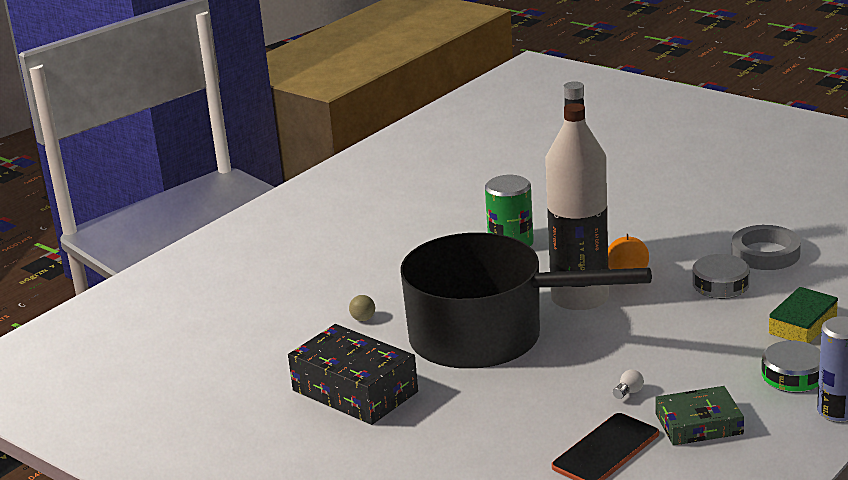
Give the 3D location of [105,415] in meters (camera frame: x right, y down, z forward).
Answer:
(-0.445, 0.245, 2.097)

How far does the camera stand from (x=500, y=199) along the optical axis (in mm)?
2378

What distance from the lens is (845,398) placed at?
193.2 cm

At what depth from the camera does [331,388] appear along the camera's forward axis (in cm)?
205.3

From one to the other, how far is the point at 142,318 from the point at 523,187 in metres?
0.632

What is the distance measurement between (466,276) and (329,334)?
0.265 meters

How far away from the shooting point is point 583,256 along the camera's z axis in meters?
2.210

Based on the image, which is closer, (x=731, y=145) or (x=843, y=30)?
(x=731, y=145)

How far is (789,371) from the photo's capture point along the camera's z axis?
2.007 m

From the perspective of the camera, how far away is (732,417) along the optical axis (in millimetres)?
1933

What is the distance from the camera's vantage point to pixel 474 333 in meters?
2.104

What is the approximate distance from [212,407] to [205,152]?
1476mm

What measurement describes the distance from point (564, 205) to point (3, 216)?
2.461 meters

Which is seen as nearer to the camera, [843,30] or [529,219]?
[529,219]

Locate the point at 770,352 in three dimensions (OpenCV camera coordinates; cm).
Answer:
(47.3, 15.3, 204.9)

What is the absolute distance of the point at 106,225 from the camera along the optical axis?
10.083 ft

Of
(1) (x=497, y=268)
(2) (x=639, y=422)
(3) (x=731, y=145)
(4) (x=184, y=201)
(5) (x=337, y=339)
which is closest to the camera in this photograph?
(2) (x=639, y=422)

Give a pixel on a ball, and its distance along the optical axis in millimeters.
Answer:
[362,308], 2247 millimeters
